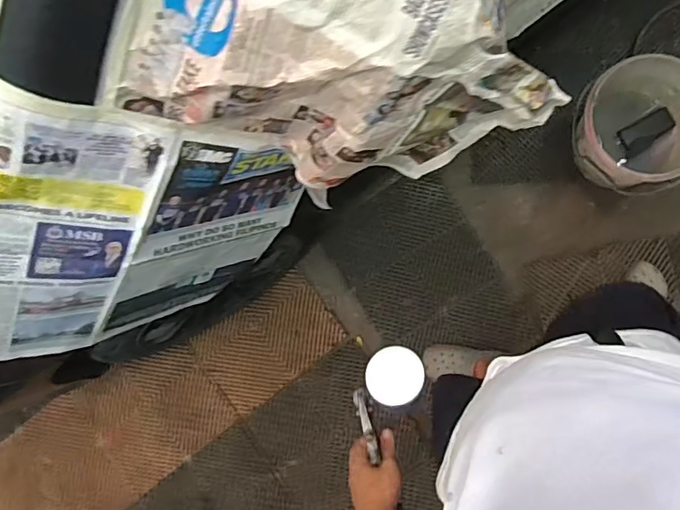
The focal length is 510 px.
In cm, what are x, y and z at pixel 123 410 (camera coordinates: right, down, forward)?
(-63.0, 46.1, 169.8)

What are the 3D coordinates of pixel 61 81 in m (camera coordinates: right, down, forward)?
(-0.296, -0.191, 0.604)

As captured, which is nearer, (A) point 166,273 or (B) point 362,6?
(B) point 362,6

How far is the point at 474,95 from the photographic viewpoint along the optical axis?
23.93 inches

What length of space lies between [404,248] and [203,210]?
0.796m

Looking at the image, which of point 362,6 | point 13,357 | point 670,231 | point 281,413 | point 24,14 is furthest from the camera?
point 281,413

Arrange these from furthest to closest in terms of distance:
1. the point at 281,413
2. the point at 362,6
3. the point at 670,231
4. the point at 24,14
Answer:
the point at 281,413 > the point at 670,231 > the point at 24,14 > the point at 362,6

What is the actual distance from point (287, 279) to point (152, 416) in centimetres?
58.0

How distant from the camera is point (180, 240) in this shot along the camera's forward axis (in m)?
0.897

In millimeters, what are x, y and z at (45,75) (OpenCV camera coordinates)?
(-306, -193, 592)

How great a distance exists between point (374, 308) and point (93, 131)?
3.393 feet

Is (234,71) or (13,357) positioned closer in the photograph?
(234,71)

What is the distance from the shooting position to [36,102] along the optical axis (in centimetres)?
60.6

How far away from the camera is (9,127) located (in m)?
0.633

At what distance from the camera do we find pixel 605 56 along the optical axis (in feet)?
4.639

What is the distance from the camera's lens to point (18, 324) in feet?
2.938

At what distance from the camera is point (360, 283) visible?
156.0 cm

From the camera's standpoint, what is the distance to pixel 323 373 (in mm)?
1588

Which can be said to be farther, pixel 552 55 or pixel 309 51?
pixel 552 55

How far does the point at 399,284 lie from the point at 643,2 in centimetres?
110.3

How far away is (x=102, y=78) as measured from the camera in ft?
2.023

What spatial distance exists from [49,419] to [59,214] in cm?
126.5

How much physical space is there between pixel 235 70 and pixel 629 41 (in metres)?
1.343
